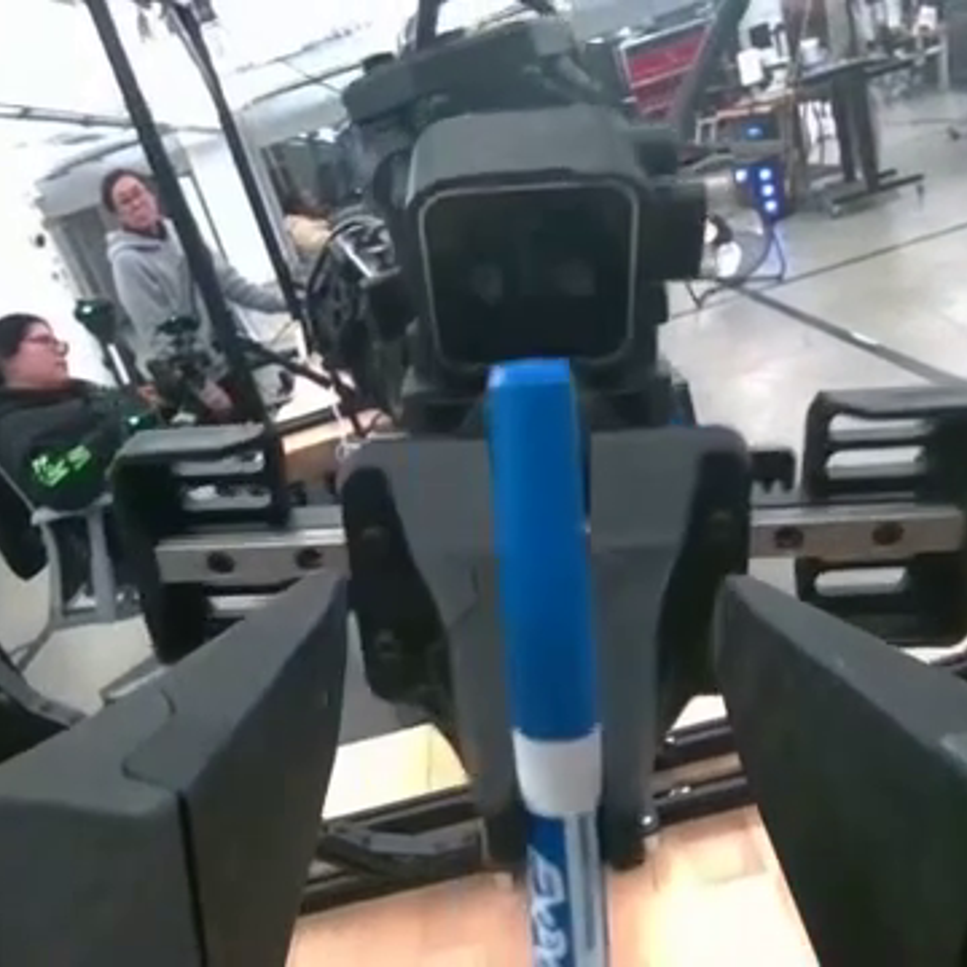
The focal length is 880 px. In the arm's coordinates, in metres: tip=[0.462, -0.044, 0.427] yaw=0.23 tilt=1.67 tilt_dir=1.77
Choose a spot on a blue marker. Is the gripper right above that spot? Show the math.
Blue marker: at (538, 511)
Where the gripper would land: (535, 626)
Offset right in the image ~ 0.003 m
Offset up in the image ~ 0.001 m
Image right, in the arm's axes = (cos(yaw), sin(yaw)) = (cos(0.23), sin(0.23)) = (0.974, 0.228)
Image up, in the arm's axes = (-sin(yaw), cos(yaw)) = (-0.228, 0.974)
Move = offset right * image right + offset up * image up = 0.003 * (0.974, 0.228) + 0.001 * (-0.228, 0.974) = (0.003, 0.002) m
Target = tip + move = (0.462, -0.044) + (0.003, 0.002) = (0.465, -0.042) m
Distance to move = sqrt(0.003**2 + 0.002**2) = 0.004 m
Lined up (within 0.02 m)? 0.004 < 0.02, so yes
